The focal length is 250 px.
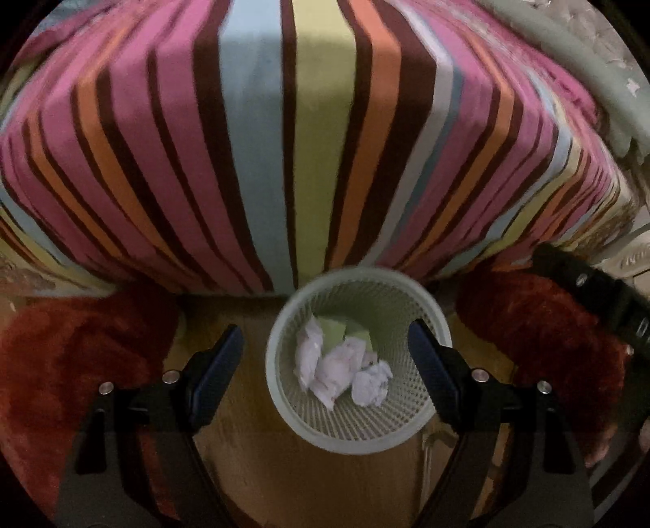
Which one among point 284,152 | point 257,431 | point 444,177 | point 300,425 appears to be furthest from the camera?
point 257,431

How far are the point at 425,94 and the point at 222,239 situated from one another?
0.193m

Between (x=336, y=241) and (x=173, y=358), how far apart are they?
0.464m

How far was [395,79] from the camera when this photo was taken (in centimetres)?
10.5

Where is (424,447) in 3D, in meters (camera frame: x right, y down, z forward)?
(0.246, 0.452, 0.457)

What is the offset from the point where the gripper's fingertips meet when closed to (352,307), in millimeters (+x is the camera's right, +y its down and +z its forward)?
(51, 44, 314)

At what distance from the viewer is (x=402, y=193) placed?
18.6cm

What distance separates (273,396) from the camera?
26.0 centimetres

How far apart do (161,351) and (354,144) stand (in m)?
0.367

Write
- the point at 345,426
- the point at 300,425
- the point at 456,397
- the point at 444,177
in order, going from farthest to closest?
the point at 345,426
the point at 300,425
the point at 444,177
the point at 456,397

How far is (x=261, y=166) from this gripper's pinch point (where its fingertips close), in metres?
0.105

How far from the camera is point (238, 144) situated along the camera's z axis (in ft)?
0.421

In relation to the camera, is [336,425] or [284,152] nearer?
[284,152]

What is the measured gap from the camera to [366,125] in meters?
0.129

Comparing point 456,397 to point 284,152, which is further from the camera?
point 284,152

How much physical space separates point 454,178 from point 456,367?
6.16 inches

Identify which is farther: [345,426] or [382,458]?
[382,458]

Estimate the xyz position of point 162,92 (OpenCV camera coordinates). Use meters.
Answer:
(-0.085, -0.090, 0.087)

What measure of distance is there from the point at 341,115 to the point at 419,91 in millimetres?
49

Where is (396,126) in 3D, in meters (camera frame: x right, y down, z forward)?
(0.044, -0.083, 0.131)

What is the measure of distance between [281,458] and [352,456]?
159 millimetres

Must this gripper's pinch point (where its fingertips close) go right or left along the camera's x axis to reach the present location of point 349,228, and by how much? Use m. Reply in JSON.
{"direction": "right", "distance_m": 0.023}

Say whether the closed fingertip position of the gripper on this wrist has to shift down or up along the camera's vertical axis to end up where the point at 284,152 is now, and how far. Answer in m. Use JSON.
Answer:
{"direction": "up", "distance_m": 0.103}

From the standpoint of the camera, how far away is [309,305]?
346mm

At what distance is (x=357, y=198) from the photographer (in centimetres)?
18.7

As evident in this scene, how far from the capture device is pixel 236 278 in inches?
11.73

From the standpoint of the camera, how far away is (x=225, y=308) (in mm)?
502
